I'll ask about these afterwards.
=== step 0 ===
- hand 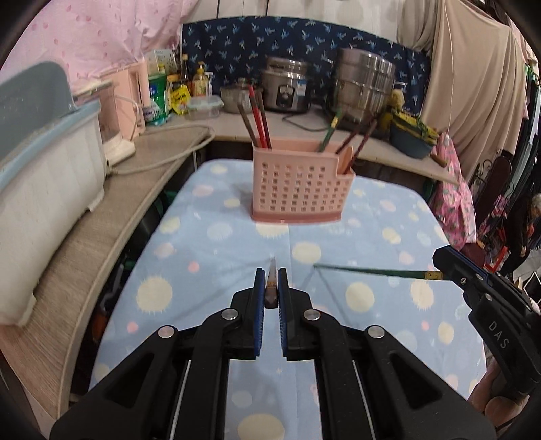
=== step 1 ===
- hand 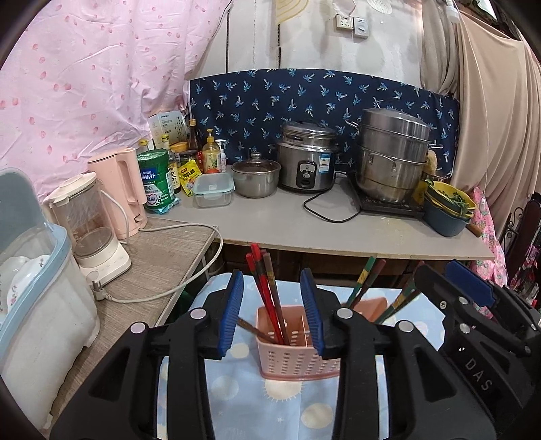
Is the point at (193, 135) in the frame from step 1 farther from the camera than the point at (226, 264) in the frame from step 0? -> Yes.
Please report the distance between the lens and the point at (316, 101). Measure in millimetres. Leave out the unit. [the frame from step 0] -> 1078
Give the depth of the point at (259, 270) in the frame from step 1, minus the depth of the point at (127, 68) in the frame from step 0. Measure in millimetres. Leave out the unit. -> -137
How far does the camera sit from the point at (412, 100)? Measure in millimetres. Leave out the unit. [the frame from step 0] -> 836
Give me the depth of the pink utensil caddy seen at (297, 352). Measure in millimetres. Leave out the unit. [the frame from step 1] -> 213
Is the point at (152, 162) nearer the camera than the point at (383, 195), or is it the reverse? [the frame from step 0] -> point at (152, 162)
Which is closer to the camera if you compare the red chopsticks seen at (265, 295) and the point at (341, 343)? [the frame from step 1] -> point at (341, 343)
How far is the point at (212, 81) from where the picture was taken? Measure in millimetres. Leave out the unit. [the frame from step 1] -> 863
